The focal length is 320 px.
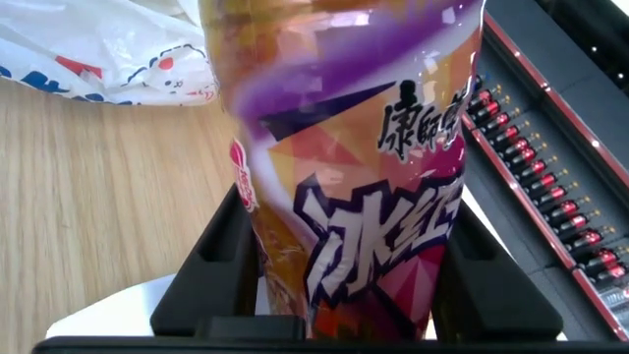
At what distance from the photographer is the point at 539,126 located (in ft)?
5.731

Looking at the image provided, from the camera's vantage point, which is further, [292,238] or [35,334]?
[35,334]

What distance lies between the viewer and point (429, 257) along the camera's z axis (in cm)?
7.9

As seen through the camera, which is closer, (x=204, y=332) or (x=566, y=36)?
(x=204, y=332)

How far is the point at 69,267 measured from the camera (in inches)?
6.38

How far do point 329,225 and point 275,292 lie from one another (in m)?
0.035

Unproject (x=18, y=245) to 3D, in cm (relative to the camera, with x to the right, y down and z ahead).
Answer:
(-13.7, 3.1, 15.0)

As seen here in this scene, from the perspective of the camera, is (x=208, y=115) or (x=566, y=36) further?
(x=566, y=36)

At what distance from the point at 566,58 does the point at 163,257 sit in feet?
7.479

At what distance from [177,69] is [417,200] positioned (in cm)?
22.4

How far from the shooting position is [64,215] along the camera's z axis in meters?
0.173

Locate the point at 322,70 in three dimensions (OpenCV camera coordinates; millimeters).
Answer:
(2, -19, 57)

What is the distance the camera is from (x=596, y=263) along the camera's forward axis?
1.487 m

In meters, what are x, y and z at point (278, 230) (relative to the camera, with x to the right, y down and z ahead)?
(-0.008, 0.012, 0.077)

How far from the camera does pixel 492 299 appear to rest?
0.067 metres

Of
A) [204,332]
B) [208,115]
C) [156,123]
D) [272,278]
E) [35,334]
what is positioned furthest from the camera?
[208,115]

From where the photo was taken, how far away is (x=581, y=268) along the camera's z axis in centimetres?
148.7

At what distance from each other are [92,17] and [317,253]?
0.202 metres

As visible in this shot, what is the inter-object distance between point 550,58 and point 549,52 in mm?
40

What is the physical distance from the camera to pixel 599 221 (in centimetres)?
155.9

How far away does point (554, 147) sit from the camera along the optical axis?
5.566 feet

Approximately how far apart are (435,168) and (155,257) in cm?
19.4

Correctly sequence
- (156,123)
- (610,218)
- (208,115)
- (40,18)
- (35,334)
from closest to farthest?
(35,334)
(40,18)
(156,123)
(208,115)
(610,218)
